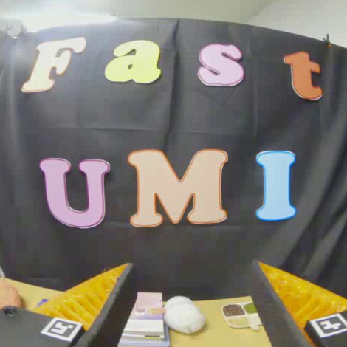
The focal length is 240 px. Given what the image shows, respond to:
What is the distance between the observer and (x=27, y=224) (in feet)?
3.007

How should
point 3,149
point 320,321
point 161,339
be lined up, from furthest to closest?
1. point 3,149
2. point 161,339
3. point 320,321

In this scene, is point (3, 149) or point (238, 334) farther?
point (3, 149)

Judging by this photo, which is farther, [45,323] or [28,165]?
[28,165]

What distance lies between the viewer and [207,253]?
3.026 ft

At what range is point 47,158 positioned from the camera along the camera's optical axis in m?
0.925

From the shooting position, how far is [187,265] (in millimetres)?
921

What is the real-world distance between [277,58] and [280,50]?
0.071 meters

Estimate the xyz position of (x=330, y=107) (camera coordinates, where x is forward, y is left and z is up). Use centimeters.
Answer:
(95.3, -74.9, 37.1)

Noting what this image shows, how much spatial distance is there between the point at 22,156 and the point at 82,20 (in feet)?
2.876

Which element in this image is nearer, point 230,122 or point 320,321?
point 320,321

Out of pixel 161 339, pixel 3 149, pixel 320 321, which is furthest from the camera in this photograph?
pixel 3 149

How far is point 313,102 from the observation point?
0.974 meters

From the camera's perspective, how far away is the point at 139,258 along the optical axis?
3.038 feet

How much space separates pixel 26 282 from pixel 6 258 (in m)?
0.159

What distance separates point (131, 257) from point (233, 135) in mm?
705

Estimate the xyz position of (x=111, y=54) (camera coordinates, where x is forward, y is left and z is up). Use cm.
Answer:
(93.9, 28.9, 60.6)

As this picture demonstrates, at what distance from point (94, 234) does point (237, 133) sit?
0.751 meters

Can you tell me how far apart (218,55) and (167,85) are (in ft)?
0.955

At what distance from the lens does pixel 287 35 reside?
0.990m

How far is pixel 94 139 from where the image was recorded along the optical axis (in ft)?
3.043

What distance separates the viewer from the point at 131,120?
93.5 centimetres

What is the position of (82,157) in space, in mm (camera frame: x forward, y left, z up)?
(930, 369, 72)
